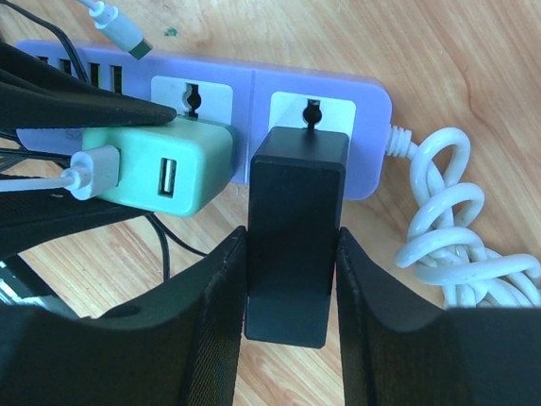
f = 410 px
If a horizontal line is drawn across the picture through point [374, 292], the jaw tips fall above it.
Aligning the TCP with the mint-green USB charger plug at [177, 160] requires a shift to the left.
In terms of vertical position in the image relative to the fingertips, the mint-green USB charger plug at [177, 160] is further up.
